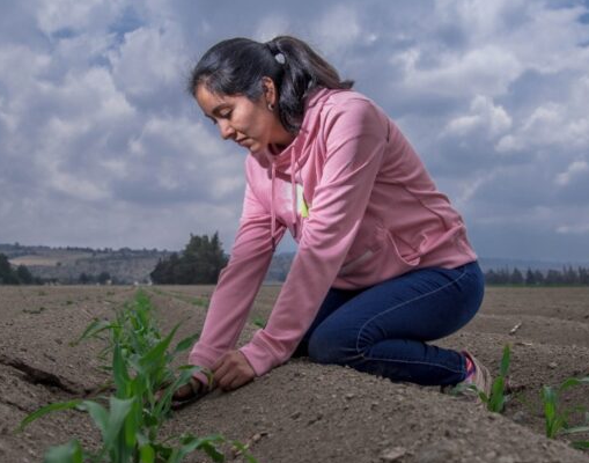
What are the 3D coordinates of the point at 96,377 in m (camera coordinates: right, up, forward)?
(-1.09, -0.81, 4.42)

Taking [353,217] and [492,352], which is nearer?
[353,217]

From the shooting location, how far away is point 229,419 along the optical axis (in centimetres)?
285

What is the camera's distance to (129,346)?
14.8 ft

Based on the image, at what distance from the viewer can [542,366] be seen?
4.54 m

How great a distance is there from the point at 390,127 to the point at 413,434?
1.53 m

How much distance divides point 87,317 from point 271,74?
6.16 m

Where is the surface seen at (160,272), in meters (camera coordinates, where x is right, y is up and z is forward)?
(-6.25, -1.90, 37.00)

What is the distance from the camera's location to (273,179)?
3505 millimetres

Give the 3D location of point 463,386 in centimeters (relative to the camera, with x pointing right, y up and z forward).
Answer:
(71, -64, 334)

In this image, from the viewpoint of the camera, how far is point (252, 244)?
11.8ft

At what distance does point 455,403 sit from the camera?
2.42 m

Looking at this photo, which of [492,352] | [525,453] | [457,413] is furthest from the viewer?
[492,352]

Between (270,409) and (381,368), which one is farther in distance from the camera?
(381,368)

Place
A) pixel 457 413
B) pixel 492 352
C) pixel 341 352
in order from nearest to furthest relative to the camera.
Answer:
pixel 457 413, pixel 341 352, pixel 492 352

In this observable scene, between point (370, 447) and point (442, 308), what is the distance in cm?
134

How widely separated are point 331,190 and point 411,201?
0.52m

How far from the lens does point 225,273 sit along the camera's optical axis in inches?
141

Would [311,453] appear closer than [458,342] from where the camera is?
Yes

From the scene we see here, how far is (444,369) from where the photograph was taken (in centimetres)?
339

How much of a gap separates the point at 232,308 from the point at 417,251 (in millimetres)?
848

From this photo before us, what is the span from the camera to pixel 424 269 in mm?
3360

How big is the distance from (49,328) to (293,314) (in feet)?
14.2
